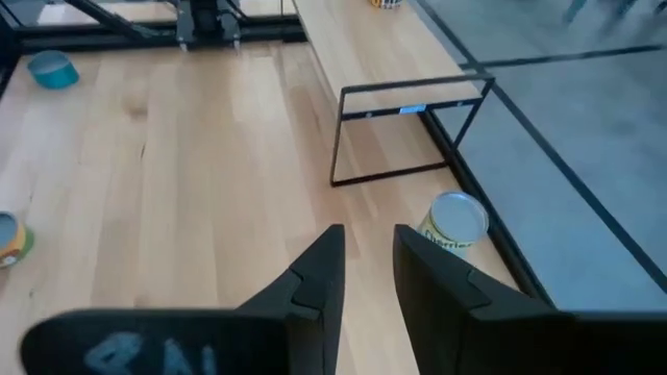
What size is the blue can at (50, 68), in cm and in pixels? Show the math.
True size ≈ 7.6 cm
Endpoints: (40, 52), (64, 88)
Size in the image = √((64 − 40)² + (88 − 52)²) = 43 px
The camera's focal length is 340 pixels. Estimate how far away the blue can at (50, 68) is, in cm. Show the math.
Distance from the camera = focal length × true size / size in the image = 340 × 7.6 / 43 = 60.1 cm
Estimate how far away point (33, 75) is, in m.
0.570
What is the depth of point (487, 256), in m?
0.468
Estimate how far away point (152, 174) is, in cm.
50.4
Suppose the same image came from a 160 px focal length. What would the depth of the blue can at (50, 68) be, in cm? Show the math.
Distance from the camera = focal length × true size / size in the image = 160 × 7.6 / 43 = 28.3 cm
